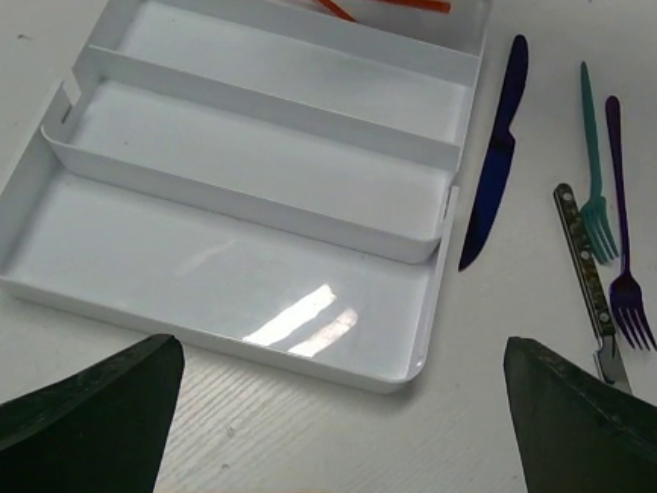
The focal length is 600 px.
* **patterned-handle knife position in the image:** x=583, y=263
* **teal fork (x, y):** x=594, y=164
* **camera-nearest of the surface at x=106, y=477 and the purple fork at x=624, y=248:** surface at x=106, y=477
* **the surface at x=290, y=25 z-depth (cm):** 47
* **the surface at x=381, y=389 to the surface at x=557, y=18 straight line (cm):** 35
